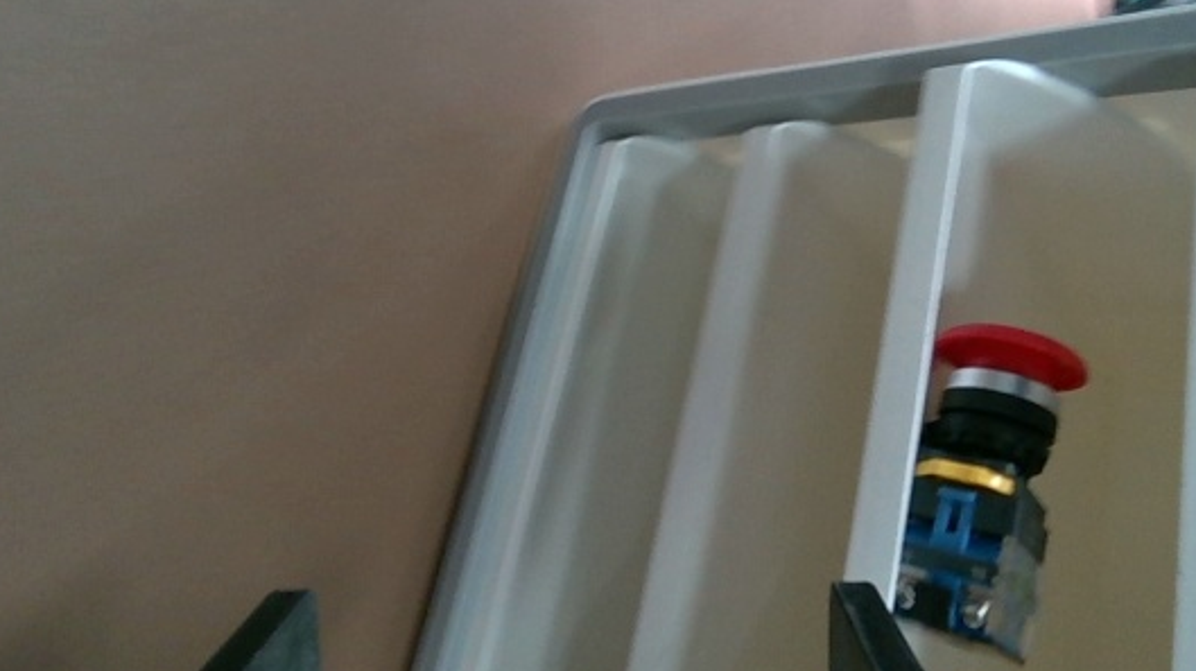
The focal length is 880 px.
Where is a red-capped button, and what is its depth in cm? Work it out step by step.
Pixel: (1000, 346)
Edges: (939, 337), (1085, 370)
Apparent size = sqrt((1085 - 939)**2 + (370 - 337)**2) = 150 px
Physical size ~ 3.5 cm
Depth = focal length * physical size / apparent size = 880 * 3.5 / 150 = 20.5 cm
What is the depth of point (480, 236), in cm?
30.5
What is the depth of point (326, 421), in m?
0.257
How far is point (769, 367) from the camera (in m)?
0.268
